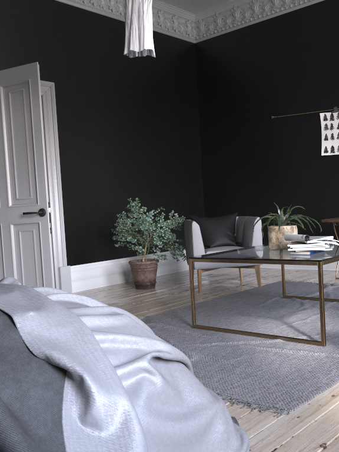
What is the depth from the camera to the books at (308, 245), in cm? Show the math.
Edge pixels: (287, 246), (329, 244)
Physical size across the view ≈ 30.4 cm
Apparent size = sqrt((329 - 287)^2 + (246 - 244)^2) = 42 px
Focal length ≈ 520 px
Depth = focal length * physical size / apparent size = 520 * 30.4 / 42 = 376.4 cm
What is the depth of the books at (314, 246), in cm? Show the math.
Edge pixels: (288, 246), (333, 245)
Physical size across the view ≈ 33.3 cm
Apparent size = sqrt((333 - 288)^2 + (246 - 245)^2) = 45 px
Depth = focal length * physical size / apparent size = 520 * 33.3 / 45 = 384.8 cm
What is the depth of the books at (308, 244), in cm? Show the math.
Edge pixels: (287, 245), (325, 243)
Physical size across the view ≈ 27.6 cm
Apparent size = sqrt((325 - 287)^2 + (245 - 243)^2) = 38 px
Depth = focal length * physical size / apparent size = 520 * 27.6 / 38 = 377.7 cm
